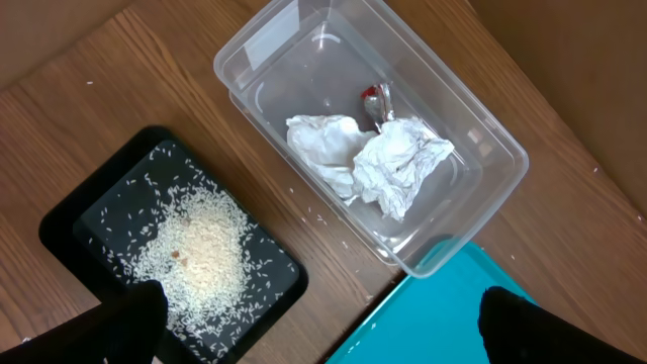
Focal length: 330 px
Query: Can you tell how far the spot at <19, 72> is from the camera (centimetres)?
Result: 40.7 cm.
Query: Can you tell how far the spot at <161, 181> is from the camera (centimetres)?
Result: 41.2 cm.
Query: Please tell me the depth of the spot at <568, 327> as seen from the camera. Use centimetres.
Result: 6.9 cm.
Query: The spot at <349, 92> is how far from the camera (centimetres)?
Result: 44.3 cm.
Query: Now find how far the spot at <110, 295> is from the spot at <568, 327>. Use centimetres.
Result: 46.3 cm.
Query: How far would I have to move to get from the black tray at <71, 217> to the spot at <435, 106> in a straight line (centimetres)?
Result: 47.3 cm.
